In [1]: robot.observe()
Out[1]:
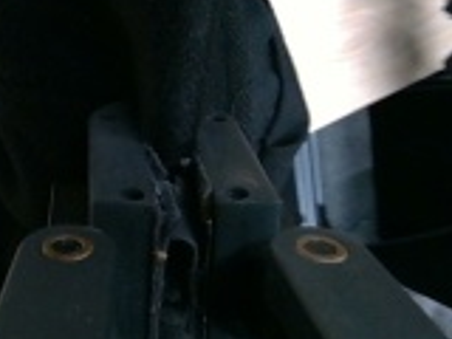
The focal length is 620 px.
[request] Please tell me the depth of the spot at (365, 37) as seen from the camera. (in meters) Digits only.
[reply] 0.535
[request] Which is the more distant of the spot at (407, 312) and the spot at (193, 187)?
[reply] spot at (193, 187)
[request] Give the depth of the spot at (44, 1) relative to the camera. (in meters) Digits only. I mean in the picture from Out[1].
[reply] 0.110
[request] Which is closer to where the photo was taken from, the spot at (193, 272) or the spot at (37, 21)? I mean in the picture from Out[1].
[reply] spot at (193, 272)
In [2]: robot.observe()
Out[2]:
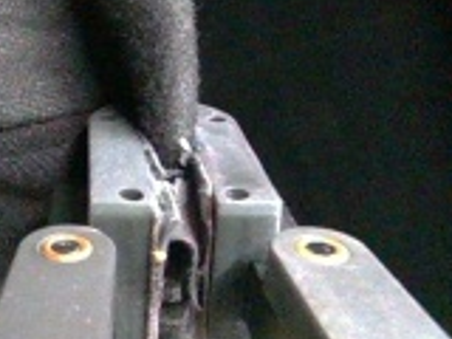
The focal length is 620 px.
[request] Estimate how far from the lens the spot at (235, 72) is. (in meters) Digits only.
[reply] 1.113
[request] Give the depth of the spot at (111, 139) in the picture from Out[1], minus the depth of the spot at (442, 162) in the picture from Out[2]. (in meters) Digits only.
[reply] -0.989
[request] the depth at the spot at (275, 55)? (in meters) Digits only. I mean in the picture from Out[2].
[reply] 1.089
